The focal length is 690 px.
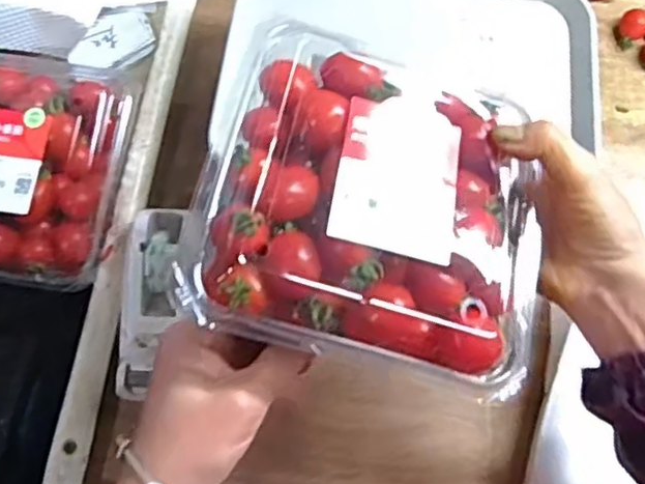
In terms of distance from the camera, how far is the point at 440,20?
548mm

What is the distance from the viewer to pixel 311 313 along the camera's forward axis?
13.33 inches

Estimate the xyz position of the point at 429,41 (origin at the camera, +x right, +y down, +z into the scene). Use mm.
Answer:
(88, -168, 555)

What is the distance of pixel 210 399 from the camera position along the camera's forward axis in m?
0.361

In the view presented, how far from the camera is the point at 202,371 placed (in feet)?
1.205

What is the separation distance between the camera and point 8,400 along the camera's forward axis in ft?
2.020

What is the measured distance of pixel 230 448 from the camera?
1.194 feet

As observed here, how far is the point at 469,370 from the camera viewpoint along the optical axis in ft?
1.130

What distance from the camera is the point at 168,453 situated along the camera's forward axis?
0.357 m

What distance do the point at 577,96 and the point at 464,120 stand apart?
0.213m

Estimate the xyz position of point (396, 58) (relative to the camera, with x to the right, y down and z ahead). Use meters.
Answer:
(0.061, -0.156, 0.561)

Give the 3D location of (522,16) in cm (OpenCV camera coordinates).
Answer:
(16.2, -18.6, 54.1)

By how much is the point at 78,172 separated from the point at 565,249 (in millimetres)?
366

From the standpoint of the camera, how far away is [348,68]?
37.3cm
